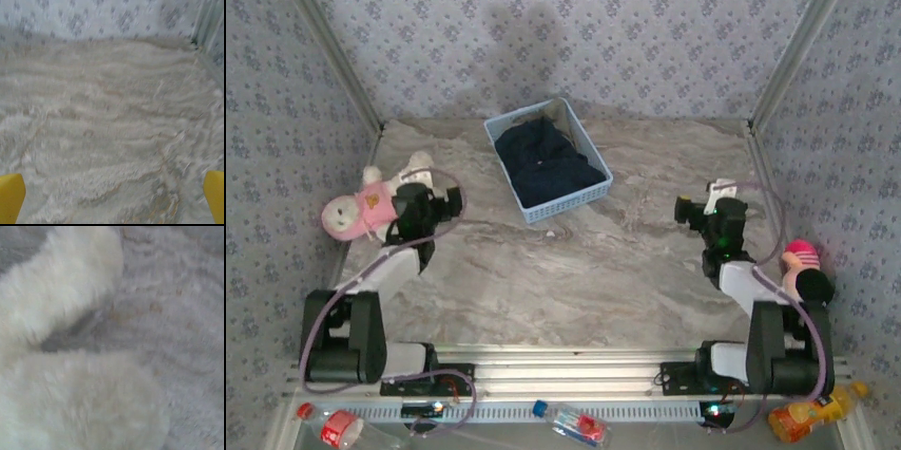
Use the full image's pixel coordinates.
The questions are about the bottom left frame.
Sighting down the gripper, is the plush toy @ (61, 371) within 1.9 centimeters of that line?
Nope
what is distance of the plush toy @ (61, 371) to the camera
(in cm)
14.5 centimeters
